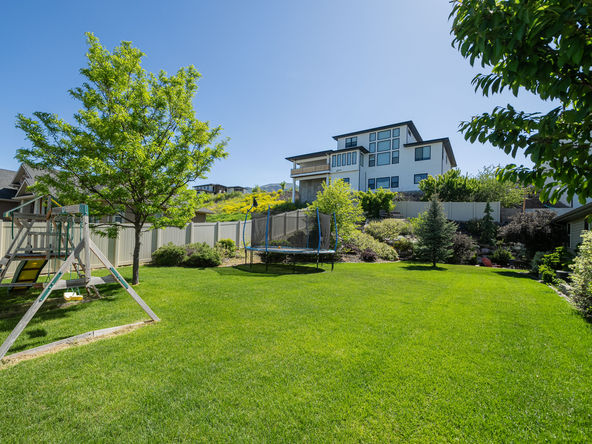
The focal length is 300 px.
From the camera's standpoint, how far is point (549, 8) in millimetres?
1914

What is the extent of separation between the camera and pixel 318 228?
1456 cm

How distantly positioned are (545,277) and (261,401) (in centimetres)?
1209

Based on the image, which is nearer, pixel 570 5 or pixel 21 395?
pixel 570 5

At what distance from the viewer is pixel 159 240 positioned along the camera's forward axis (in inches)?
506

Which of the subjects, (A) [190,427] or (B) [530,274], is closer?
(A) [190,427]

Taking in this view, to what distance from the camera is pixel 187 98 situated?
7974 mm

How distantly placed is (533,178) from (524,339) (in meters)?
3.63

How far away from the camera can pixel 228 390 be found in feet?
9.57

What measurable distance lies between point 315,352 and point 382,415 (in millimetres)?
1425

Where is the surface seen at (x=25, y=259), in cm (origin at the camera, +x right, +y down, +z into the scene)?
(-555, 77, 557)

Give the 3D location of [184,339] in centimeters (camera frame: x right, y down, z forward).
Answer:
(-168, 173, 424)

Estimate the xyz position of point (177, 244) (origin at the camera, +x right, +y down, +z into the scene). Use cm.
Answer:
(-580, 110, 1388)

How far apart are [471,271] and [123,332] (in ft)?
45.9

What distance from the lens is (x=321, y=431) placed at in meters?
2.41

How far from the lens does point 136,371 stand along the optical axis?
3226 millimetres

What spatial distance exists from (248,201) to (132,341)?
102 feet

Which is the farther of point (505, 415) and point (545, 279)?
point (545, 279)

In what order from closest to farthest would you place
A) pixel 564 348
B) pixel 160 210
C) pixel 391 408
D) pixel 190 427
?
1. pixel 190 427
2. pixel 391 408
3. pixel 564 348
4. pixel 160 210

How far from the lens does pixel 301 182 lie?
4008cm

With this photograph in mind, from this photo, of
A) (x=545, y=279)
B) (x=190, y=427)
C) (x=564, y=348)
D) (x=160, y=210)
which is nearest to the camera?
(x=190, y=427)

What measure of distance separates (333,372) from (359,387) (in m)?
0.38

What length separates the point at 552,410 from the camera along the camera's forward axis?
2991mm
